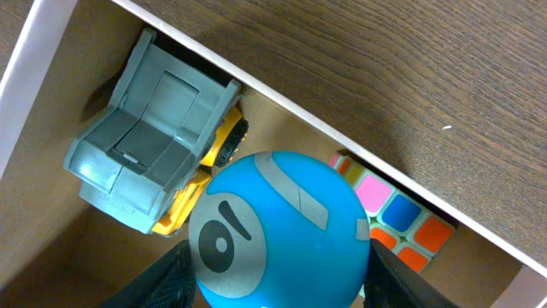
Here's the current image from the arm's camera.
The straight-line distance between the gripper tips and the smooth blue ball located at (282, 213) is 29 mm.
